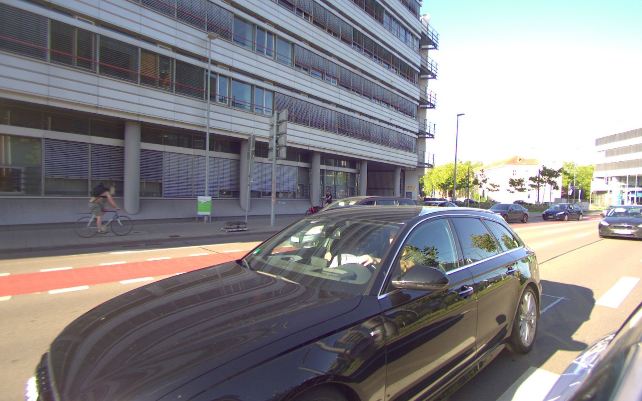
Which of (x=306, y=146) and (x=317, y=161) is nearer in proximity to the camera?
(x=306, y=146)

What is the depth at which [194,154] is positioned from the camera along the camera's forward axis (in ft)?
56.1

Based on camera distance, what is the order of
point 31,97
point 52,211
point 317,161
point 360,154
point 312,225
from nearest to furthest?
1. point 312,225
2. point 31,97
3. point 52,211
4. point 317,161
5. point 360,154

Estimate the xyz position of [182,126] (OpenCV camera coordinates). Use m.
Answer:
(-6.25, -3.14, 15.48)

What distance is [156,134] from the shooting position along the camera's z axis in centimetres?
1584

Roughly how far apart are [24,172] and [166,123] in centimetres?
539

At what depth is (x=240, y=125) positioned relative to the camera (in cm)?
1776

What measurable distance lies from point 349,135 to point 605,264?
60.5 ft

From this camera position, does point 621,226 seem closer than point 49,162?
No

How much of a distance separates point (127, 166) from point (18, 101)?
405 centimetres

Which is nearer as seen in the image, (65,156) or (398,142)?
(65,156)

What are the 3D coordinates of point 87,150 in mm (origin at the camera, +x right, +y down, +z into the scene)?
(-9459, -1827, 13688)

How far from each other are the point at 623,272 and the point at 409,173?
31370 millimetres

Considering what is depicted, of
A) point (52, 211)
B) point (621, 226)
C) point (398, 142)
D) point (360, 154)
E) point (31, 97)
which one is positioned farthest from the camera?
point (398, 142)

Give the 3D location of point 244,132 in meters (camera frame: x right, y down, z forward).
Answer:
(-3.89, -3.36, 17.93)

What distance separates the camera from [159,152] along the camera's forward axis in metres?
15.8

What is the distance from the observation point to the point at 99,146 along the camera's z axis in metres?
14.0

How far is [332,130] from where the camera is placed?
76.5 ft

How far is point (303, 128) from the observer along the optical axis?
21.3 meters

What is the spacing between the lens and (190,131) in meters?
16.6

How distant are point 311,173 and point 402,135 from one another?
1190 centimetres

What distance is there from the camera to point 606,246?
36.8ft

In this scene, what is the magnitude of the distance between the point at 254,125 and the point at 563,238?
15310 mm
